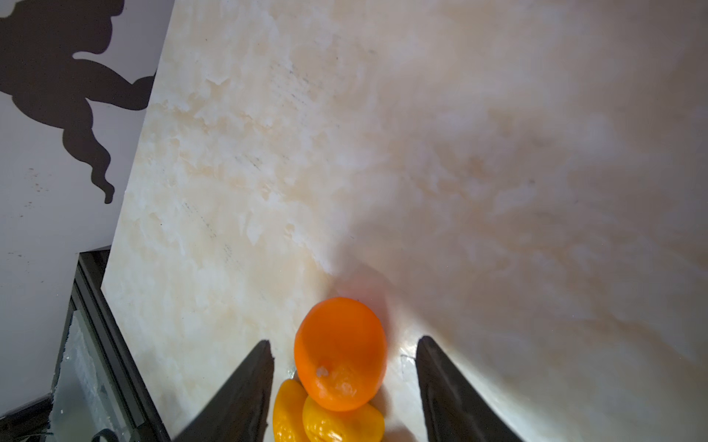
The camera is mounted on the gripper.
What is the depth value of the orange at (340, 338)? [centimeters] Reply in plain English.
Along the camera's viewing axis, the orange at (340, 338) is 10.0 centimeters out.
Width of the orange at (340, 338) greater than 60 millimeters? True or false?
False.
